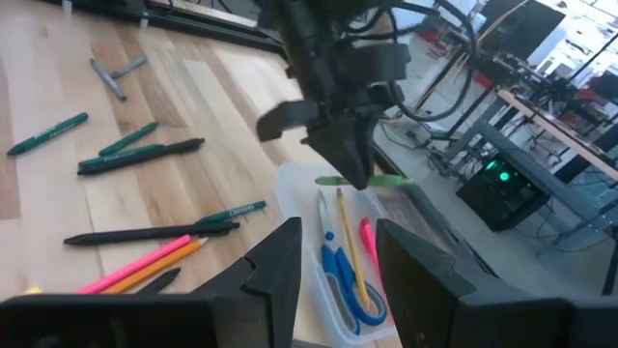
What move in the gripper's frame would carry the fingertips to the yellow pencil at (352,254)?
It's 3.9 cm to the right, 15.5 cm down and 21.1 cm forward in the gripper's frame.

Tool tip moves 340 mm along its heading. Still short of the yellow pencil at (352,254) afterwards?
No

